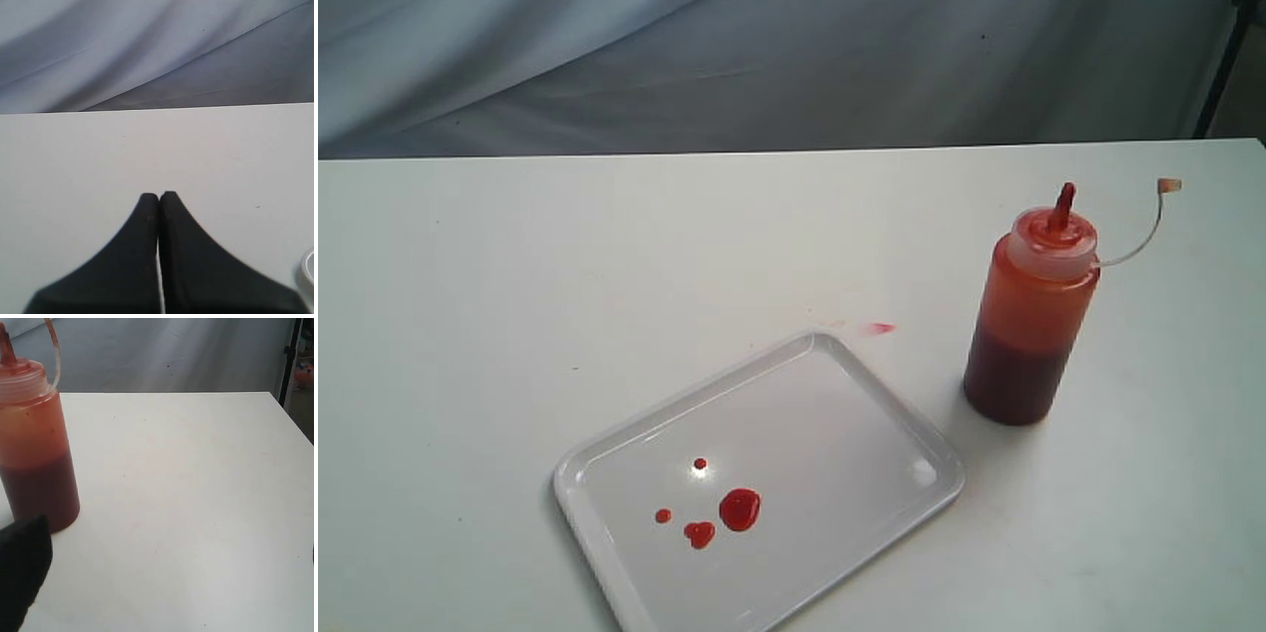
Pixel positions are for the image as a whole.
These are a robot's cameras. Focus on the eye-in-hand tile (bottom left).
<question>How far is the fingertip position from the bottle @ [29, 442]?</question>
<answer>217 millimeters</answer>
